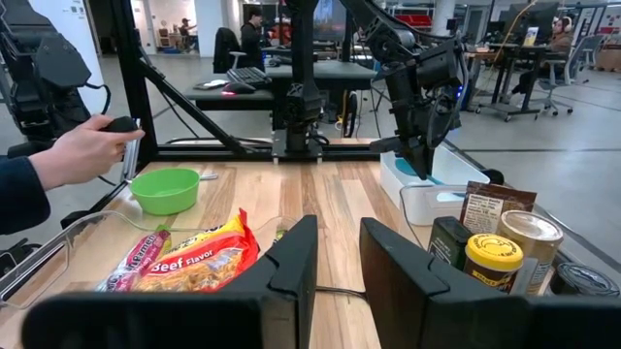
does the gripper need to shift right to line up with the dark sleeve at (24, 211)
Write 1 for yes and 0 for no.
0
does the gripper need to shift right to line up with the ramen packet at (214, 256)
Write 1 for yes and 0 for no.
0
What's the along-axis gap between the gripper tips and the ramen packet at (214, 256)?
13.9 centimetres.
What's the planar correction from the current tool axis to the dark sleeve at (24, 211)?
Left by 34.6 centimetres and down by 11.2 centimetres.
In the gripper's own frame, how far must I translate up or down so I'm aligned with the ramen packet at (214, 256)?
Down by 10.8 centimetres.
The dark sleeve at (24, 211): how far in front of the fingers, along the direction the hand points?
23.1 centimetres.
